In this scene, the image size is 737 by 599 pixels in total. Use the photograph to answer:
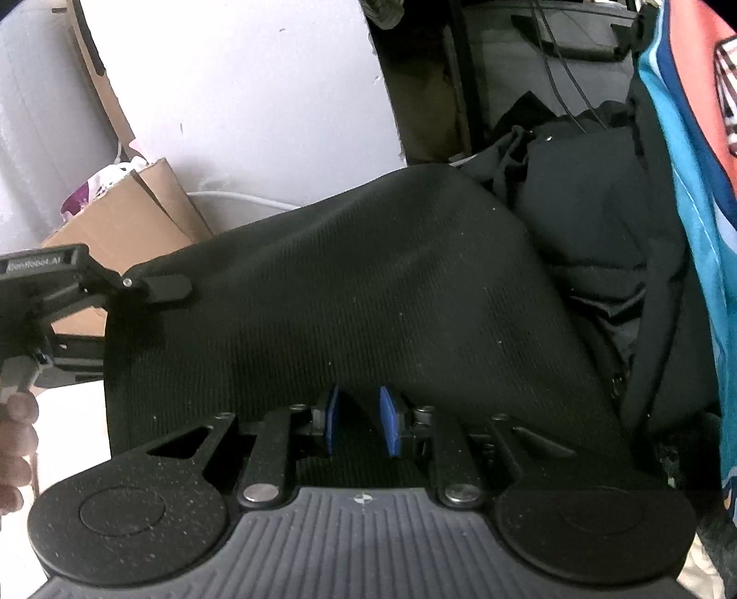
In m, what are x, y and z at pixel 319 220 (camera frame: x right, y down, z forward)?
(-0.028, -0.054, 0.200)

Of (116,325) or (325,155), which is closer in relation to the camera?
(116,325)

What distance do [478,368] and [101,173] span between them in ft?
1.546

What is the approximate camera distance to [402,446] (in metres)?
0.086

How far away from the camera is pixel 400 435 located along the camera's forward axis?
87 mm

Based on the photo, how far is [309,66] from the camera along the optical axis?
22.6 cm

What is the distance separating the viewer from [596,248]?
0.588 feet

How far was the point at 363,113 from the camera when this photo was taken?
0.262m

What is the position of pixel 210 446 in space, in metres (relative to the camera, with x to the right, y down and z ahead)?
(-0.034, 0.030, 0.065)

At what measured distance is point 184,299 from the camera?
0.174m

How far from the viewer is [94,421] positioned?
0.943 feet

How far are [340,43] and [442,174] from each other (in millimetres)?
144

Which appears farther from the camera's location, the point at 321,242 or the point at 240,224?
the point at 240,224

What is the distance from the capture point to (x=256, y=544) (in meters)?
0.040

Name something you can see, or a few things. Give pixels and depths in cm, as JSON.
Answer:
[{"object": "black ribbed garment", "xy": [369, 286], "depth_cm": 17.0}]

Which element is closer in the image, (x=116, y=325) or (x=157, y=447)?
(x=157, y=447)

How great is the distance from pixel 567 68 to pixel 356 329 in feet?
1.463

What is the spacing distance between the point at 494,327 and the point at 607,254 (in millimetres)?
102
